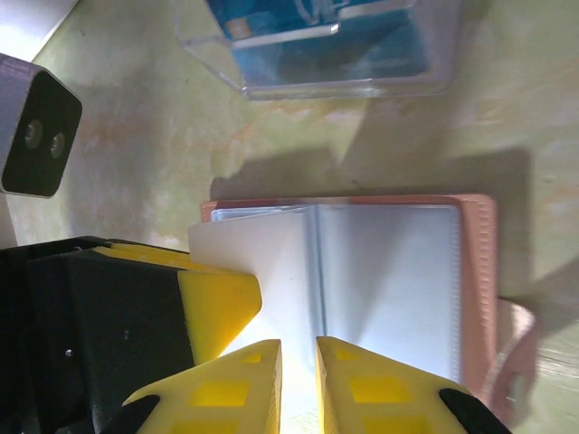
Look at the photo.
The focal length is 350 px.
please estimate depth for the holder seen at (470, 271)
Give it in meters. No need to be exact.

0.13

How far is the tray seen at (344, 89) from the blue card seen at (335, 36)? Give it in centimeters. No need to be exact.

3

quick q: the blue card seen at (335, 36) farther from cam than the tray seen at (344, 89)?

no

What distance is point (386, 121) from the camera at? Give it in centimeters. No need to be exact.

15

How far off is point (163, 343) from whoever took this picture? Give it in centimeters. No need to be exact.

11

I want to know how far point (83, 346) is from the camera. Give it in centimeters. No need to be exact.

11

